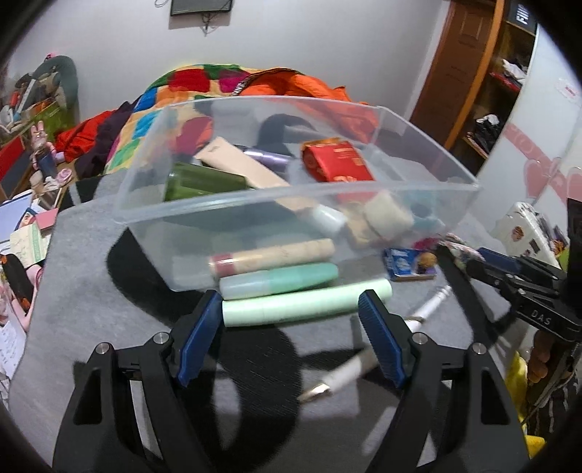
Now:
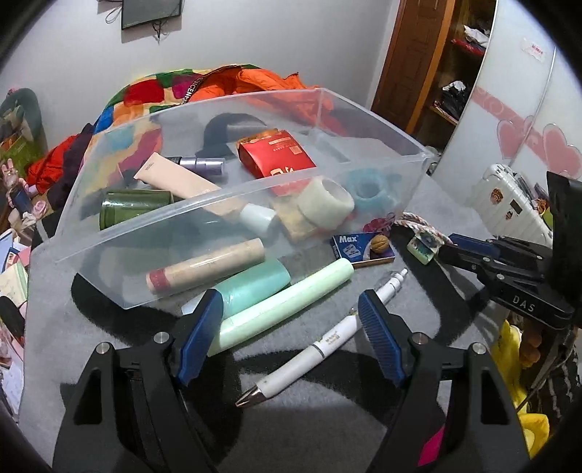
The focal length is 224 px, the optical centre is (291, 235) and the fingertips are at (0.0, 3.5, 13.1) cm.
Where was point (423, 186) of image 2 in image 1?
[466, 214]
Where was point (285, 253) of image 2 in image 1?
[347, 256]
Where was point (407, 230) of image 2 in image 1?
[448, 253]
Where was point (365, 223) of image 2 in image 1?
[416, 241]
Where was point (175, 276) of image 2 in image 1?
[241, 264]
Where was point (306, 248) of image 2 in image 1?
[366, 256]
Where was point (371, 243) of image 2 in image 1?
[420, 259]
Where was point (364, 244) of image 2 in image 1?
[412, 259]
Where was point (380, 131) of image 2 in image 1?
[433, 157]
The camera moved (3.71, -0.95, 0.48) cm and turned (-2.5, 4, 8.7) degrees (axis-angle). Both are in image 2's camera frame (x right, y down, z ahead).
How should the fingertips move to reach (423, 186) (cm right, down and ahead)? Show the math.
Match in image 1: (466, 214)
Lens distortion: too large to triangulate
Depth ~ 24.9 cm
Right of the camera ~ 17.0 cm
Down from the camera ~ -6.3 cm
Offset = (right, down, depth) - fingertips = (17.0, -6.3, 24.9) - (0.0, 3.5, 13.1) = (17.0, -9.8, 11.8) cm
Between the fingers? no
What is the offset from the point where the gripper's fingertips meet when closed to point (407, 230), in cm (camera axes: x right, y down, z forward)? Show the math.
Match in image 1: (448, 253)
Lens distortion: too large to triangulate
Depth ~ 19.8 cm
Right of the camera ~ 11.4 cm
Down from the camera ~ -0.4 cm
Offset = (right, down, depth) - fingertips = (11.4, -0.4, 19.8) - (0.0, 3.5, 13.1) = (11.4, -3.9, 6.7) cm
Between the fingers? no
